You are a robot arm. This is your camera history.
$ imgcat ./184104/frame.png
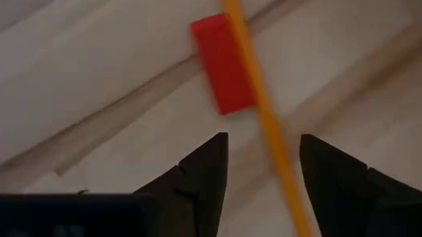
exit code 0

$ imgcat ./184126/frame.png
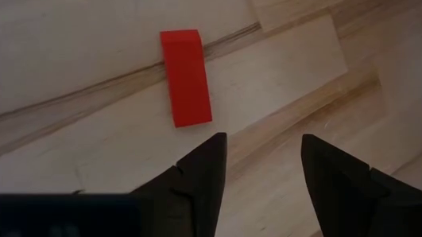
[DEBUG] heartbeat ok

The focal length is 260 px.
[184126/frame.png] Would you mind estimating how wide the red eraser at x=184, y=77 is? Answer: About 0.020 m.
